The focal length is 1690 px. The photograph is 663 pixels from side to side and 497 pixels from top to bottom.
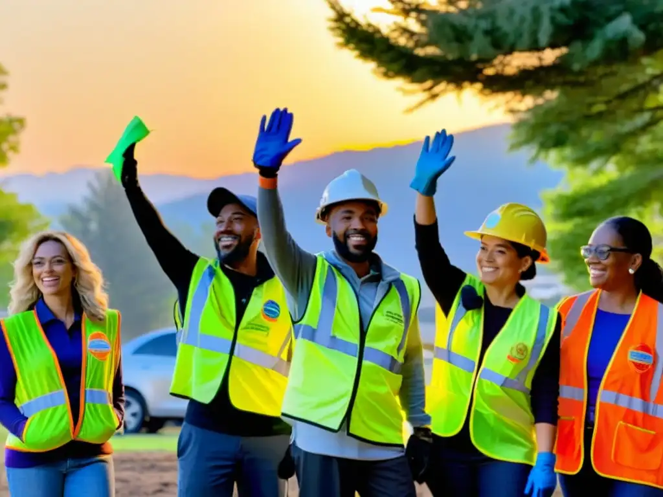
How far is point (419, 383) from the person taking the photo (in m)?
6.53

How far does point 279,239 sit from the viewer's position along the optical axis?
5.83 m

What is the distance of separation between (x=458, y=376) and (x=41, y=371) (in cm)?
157

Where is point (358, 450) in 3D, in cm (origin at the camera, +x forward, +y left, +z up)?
(587, -9, -70)

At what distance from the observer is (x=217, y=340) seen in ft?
21.9

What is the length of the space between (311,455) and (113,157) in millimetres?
1675

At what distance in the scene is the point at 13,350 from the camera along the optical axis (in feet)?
21.0

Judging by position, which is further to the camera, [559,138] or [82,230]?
[82,230]

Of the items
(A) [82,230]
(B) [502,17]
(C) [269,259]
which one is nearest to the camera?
(C) [269,259]

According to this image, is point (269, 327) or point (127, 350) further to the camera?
point (127, 350)

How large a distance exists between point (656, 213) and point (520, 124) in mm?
5081

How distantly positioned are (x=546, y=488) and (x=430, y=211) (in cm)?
113

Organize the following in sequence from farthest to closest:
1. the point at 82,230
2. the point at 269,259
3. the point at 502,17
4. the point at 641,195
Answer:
the point at 82,230 > the point at 641,195 > the point at 502,17 > the point at 269,259

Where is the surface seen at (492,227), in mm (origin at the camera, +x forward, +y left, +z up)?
(6594, -627, 82)

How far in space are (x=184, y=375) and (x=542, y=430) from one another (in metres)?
1.44

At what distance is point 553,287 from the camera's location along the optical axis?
59.2ft

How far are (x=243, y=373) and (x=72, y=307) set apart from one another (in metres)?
0.74

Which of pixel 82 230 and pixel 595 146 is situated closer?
pixel 595 146

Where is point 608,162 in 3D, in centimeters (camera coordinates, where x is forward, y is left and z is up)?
(1429, -234, 73)

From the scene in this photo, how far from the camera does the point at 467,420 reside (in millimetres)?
6246

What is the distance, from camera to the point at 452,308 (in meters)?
6.59

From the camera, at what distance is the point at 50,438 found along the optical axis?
6.24 meters

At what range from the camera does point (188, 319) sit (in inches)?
268
